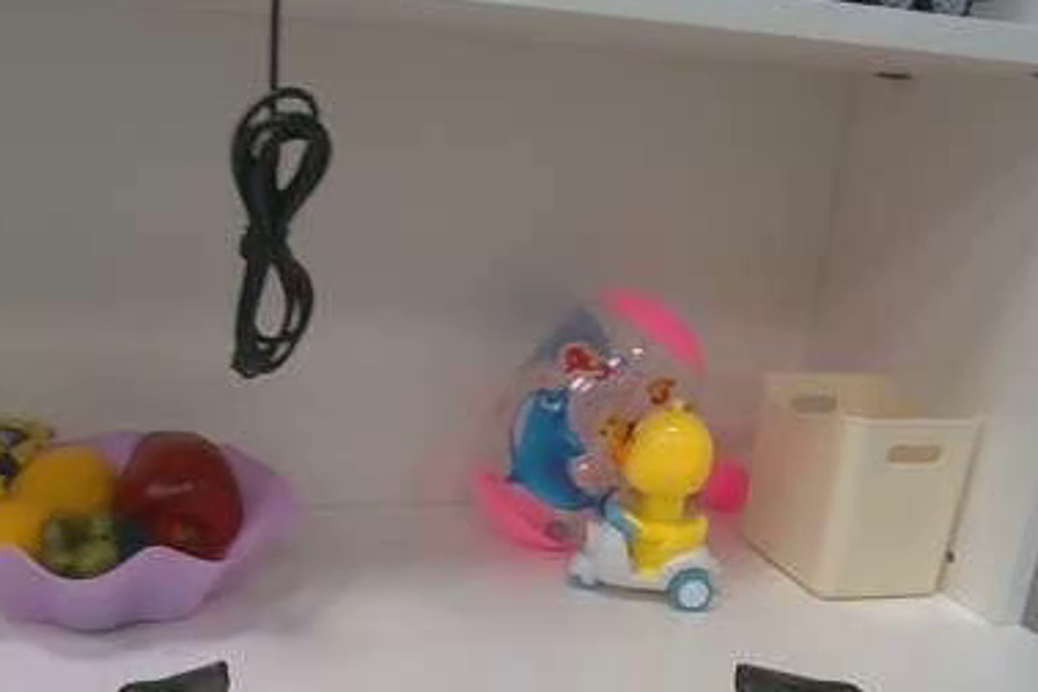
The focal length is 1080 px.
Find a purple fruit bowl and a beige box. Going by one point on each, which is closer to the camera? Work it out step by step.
Purple fruit bowl: pixel (102, 514), depth: about 56.0 cm
Beige box: pixel (885, 487), depth: about 65.4 cm
Comparison: 56.0 < 65.4
Closer: purple fruit bowl
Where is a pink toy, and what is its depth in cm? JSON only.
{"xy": [657, 325], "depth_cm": 68.4}
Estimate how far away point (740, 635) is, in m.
0.62
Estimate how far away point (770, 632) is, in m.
0.63
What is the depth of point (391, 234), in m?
0.72
